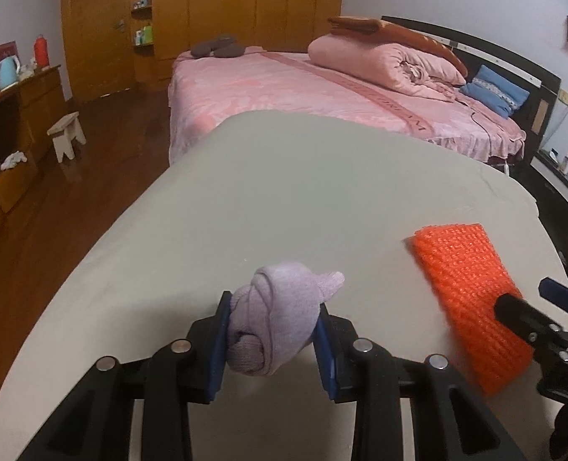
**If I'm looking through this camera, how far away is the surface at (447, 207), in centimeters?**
Maybe 24.6 centimeters.

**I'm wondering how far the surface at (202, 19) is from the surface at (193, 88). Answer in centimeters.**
Roughly 232.6 centimeters in a straight line.

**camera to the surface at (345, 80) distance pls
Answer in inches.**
36.5 inches from the camera.

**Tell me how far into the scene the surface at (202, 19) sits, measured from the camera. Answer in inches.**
Estimated at 78.2 inches.

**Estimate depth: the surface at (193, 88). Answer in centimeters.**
The depth is 69.4 centimeters.

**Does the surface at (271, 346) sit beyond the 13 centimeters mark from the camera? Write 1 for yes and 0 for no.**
0

